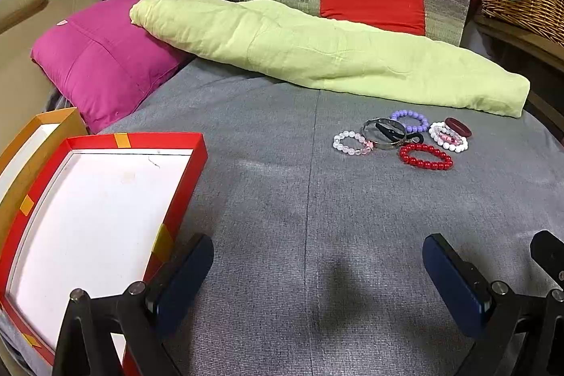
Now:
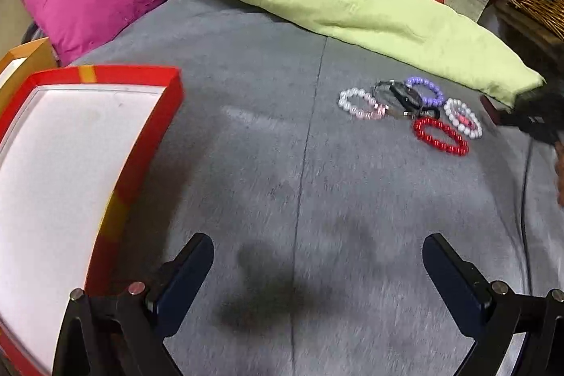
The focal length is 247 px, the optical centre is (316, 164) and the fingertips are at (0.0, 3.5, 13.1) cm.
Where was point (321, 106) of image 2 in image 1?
[319, 151]
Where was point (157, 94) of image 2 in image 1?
[186, 156]
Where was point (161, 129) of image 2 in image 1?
[192, 184]
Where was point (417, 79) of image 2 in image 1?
[401, 112]
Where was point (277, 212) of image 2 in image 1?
[289, 235]
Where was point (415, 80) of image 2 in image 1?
[400, 113]
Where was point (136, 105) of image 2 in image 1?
[169, 166]
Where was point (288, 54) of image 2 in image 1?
[288, 111]
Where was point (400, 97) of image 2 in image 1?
[386, 131]
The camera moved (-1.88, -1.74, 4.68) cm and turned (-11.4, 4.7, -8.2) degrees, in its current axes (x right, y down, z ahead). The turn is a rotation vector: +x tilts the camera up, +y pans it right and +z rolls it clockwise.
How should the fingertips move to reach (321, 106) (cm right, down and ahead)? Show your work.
In image 1: (319, 151)
Lens distortion: small
With the camera's turn undone = (319, 151) rotated by (11.4, -4.7, 8.2) degrees = (304, 100)
Shift in x = 304 − 321 = -17 px
Pixels from centre = 304 − 316 = -12 px
Depth = (focal length × move right − pixels from centre × move ahead) / shift = (247 × (-1.88) − (-12) × 4.68) / (-17) = (-464.36 − (-56.16)) / (-17) = -408.2 / (-17) = 24.0 cm
Right of the camera = (x − centre x) × depth / focal length = (321 − 316) × 24.0 / 247 = 0.5 cm
Down from the camera = (y − centre y) × depth / focal length = (106 − 164) × 24.0 / 247 = -5.6 cm
From the fingertips = (right, down, depth) − fingertips = (0.5, -5.6, 24.0) − (0.0, 3.5, 13.1) = (0.5, -9.1, 10.9) cm
Between the fingers? no
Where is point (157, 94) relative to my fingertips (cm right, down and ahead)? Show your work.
In image 1: (186, 156)
Lens distortion: too large to triangulate
Estimated depth ≈ 18.1 cm
Right of the camera ≈ -14.2 cm
Down from the camera ≈ -6.2 cm
From the fingertips = (right, down, depth) − fingertips = (-14.2, -6.2, 18.1) − (0.0, 3.5, 13.1) = (-14.2, -9.7, 5.0) cm
Between the fingers? no
